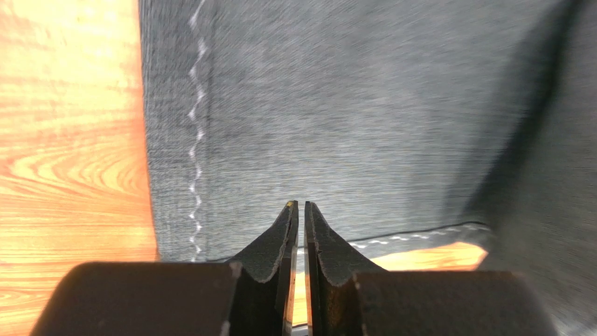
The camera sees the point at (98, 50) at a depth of 12 centimeters.
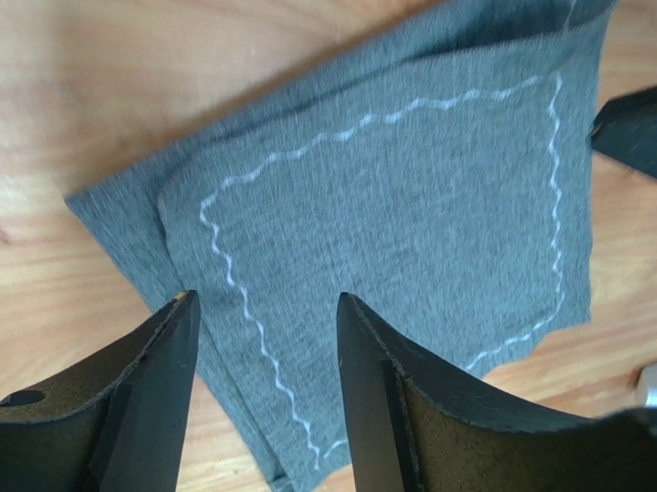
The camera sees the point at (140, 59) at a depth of 18 centimeters.
